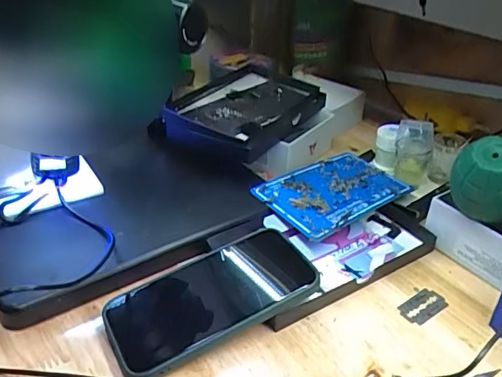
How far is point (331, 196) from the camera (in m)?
0.48
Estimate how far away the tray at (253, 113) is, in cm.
55.4
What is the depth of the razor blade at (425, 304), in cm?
38.6
